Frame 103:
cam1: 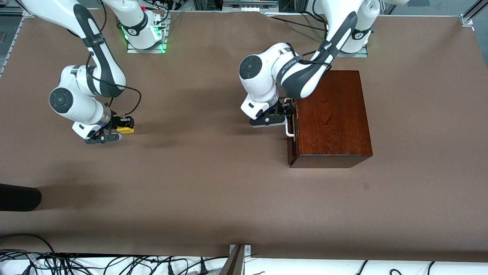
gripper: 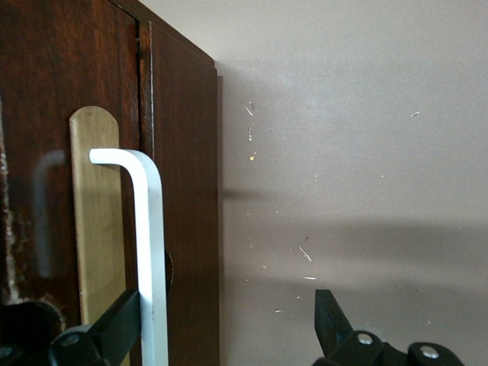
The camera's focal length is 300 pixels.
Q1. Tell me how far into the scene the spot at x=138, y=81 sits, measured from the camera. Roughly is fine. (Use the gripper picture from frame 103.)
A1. About 18 cm.

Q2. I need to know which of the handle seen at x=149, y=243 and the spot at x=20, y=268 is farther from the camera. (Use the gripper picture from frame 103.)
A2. The handle seen at x=149, y=243.

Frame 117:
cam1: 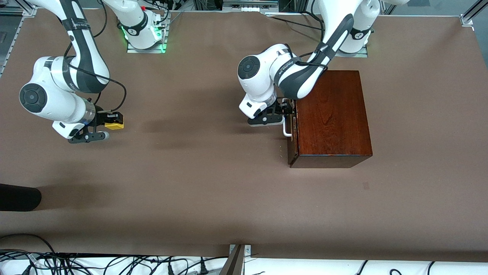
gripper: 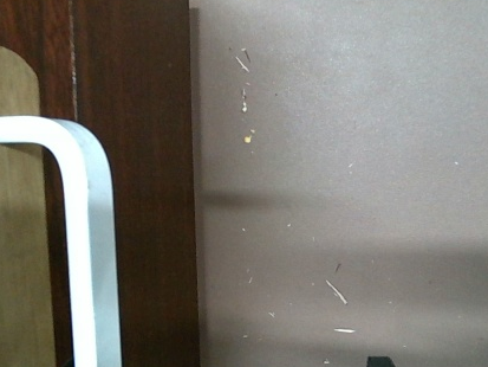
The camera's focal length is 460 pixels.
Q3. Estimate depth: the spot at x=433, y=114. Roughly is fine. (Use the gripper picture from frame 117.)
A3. About 24 cm.

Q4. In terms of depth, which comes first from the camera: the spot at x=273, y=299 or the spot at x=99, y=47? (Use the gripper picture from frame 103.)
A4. The spot at x=99, y=47.

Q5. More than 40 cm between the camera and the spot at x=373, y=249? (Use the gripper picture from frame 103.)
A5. No.

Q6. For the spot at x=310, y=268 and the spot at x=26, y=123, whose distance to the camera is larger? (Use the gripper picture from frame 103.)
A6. The spot at x=310, y=268.

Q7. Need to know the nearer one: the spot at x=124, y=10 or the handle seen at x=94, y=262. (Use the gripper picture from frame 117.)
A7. The handle seen at x=94, y=262.

